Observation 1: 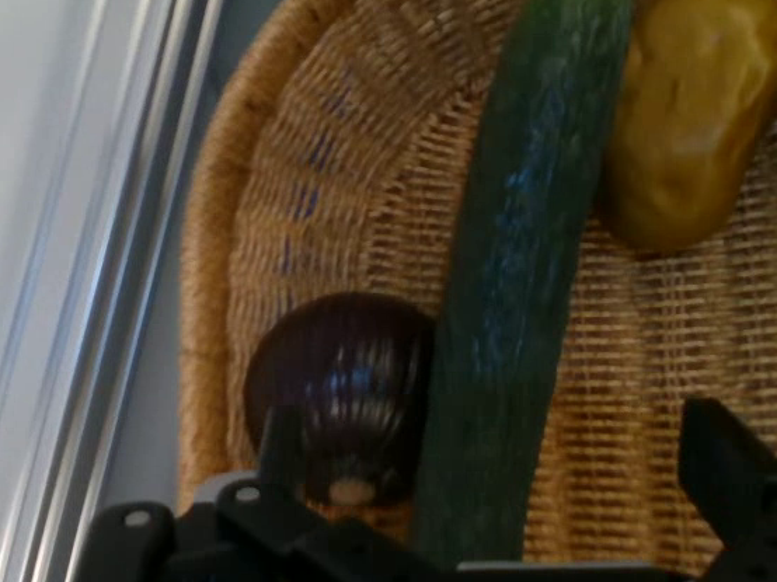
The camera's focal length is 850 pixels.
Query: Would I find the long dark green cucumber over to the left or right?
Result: right
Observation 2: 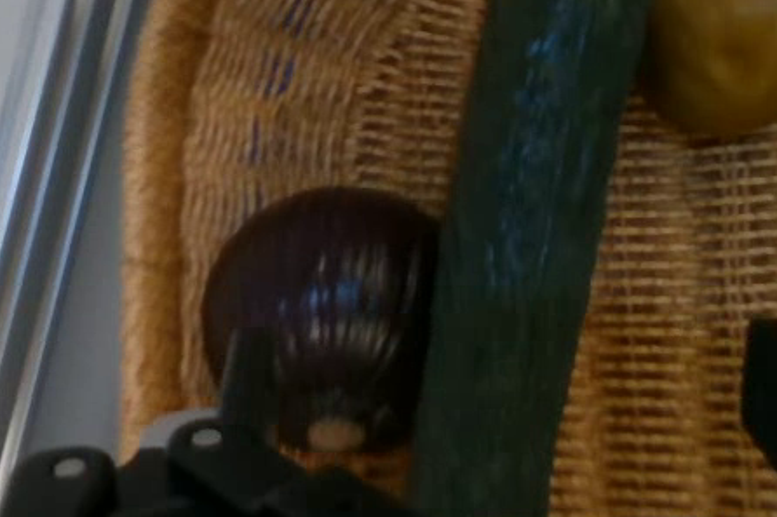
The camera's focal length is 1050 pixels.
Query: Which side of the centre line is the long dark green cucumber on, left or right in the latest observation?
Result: right
